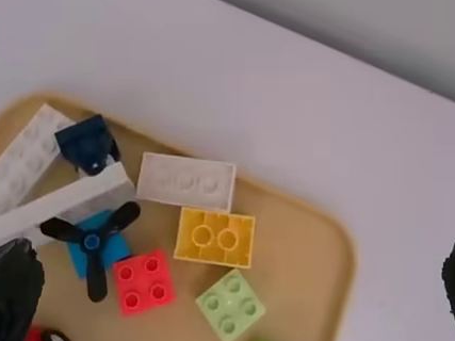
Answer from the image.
Query: Forward gap along the tool axis between gripper tips and the yellow brick seen at (216,237)?
Result: To be level with the yellow brick seen at (216,237), the gripper must still advance 134 mm.
Query: Along the approach direction, how far is the white brick seen at (188,181) past the fingertips?
Result: The forward offset of the white brick seen at (188,181) from the gripper's fingertips along the tool axis is 164 mm.
Query: How far ahead, along the approach direction, is the black propeller from the gripper fingers?
Result: Moving straight along its axis, the tool tip reaches the level of the black propeller after 127 mm.
Query: Please say whether the yellow brick seen at (216,237) lies to the right of the robot's hand. Yes or no?
Result: No
Query: How far should you strafe to line up with the white brick seen at (188,181)?
Result: With respect to the gripper tips, the lateral displacement of the white brick seen at (188,181) is 34 mm left.
Query: To center the gripper on the black propeller, go left or right?
Result: To center on the black propeller, the arm must translate left.
